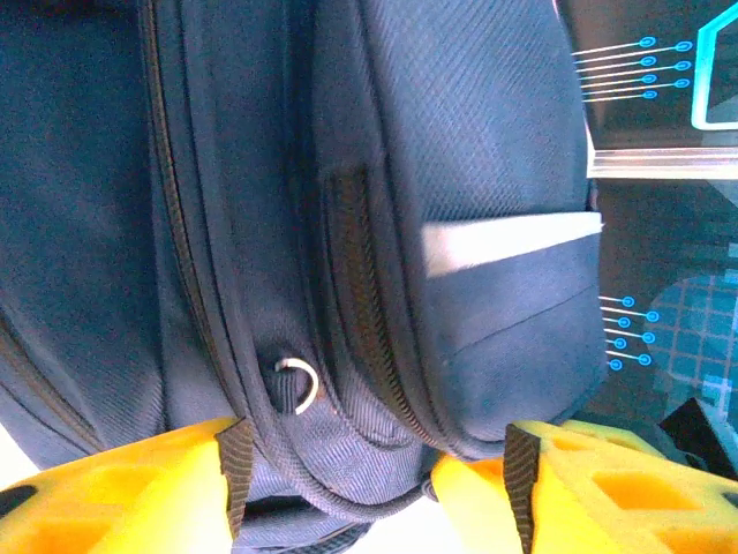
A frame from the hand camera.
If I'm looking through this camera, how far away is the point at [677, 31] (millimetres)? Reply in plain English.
The point at [677, 31] lies at roughly 554 mm from the camera.
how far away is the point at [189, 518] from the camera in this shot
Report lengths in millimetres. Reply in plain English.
The point at [189, 518] lies at roughly 65 mm from the camera.
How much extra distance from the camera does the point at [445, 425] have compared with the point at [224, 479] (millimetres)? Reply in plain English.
Relative to the point at [224, 479], the point at [445, 425] is further back by 26 mm.
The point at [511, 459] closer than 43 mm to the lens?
no
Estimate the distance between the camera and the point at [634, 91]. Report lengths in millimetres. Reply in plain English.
Along the camera's viewing axis, the point at [634, 91] is 669 mm out.
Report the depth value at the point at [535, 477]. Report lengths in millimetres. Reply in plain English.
The distance from the camera to the point at [535, 477] is 76 mm.
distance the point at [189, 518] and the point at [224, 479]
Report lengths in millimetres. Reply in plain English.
In the real scene, the point at [189, 518] and the point at [224, 479] are separated by 13 mm, point to point.
